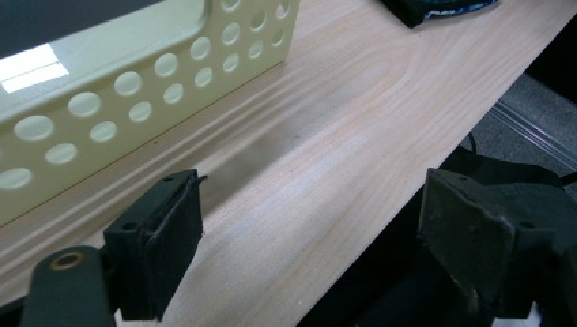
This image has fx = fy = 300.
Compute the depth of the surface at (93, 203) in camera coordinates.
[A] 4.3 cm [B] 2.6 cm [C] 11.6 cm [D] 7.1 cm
C
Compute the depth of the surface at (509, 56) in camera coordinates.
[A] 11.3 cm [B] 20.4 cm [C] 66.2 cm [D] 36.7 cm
B
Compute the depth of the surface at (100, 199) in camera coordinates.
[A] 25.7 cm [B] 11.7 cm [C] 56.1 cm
B
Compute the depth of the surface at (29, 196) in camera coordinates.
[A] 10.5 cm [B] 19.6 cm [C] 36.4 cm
A
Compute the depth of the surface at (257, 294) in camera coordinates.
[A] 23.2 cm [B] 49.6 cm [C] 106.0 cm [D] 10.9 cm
D
